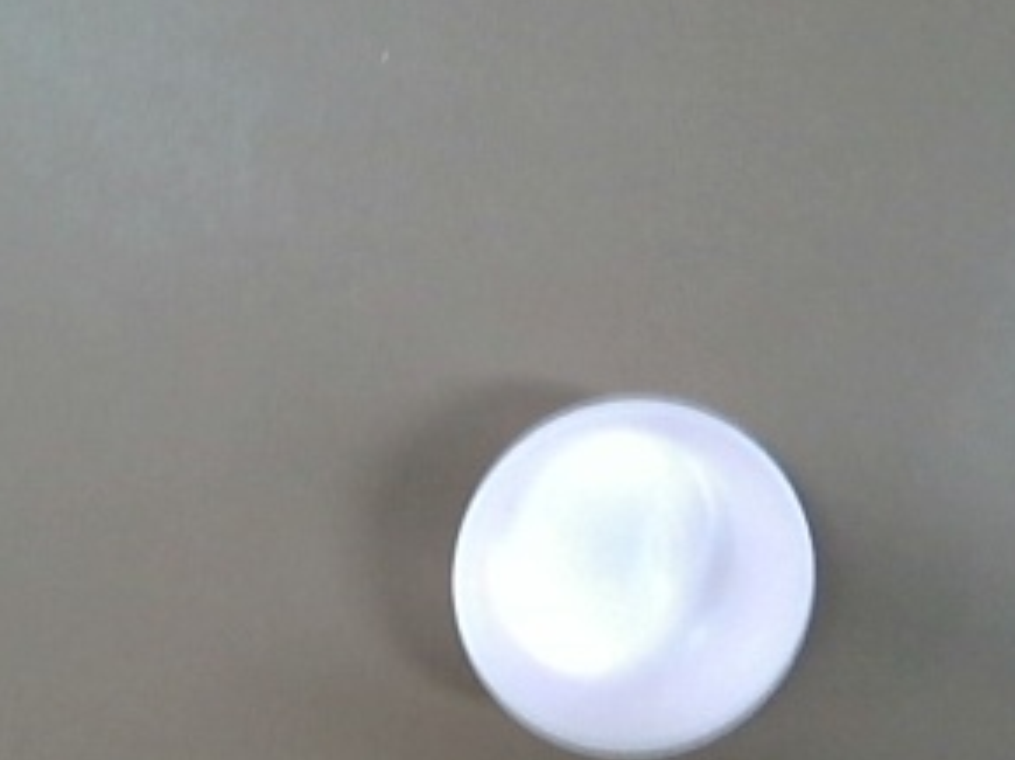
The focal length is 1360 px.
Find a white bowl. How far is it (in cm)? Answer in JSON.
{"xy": [635, 569], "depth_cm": 49.0}
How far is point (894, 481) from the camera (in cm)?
49.1
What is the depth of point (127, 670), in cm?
50.2
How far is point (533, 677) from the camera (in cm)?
48.4
